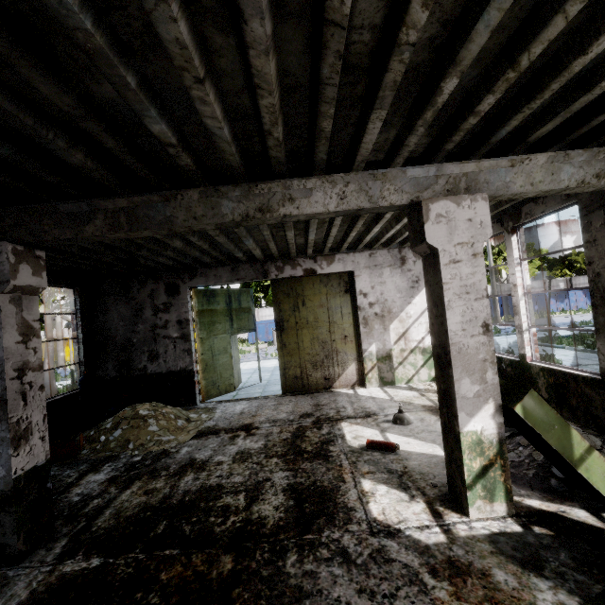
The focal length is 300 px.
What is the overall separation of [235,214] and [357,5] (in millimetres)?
2386

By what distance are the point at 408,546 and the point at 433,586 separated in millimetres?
492

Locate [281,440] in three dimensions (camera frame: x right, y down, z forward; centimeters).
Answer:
(-46, 296, 650)

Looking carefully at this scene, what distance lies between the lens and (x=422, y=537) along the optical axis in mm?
3443

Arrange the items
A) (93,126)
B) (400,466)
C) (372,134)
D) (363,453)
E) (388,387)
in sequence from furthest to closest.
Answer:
(388,387) → (363,453) → (400,466) → (372,134) → (93,126)

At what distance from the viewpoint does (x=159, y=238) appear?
6.28 m

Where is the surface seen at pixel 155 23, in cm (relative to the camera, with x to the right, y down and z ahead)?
(-88, -168, 182)

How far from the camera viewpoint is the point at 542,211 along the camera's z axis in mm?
6129

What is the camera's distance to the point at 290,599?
2855mm

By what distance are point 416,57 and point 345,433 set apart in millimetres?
6287

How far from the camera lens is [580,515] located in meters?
3.53

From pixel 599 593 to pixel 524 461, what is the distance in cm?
218

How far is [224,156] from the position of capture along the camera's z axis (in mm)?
3381

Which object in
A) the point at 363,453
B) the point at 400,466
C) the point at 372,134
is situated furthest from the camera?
the point at 363,453

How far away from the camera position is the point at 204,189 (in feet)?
12.2

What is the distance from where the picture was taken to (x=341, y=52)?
216 cm

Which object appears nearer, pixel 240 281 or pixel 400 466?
pixel 400 466

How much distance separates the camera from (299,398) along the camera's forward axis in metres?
9.52

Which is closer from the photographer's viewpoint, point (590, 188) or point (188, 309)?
point (590, 188)

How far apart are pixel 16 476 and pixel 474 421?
5.65 meters

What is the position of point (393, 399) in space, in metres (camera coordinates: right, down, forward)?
(2.55, 2.71, 8.47)

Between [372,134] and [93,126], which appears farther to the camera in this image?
[372,134]

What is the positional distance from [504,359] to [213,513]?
295 inches
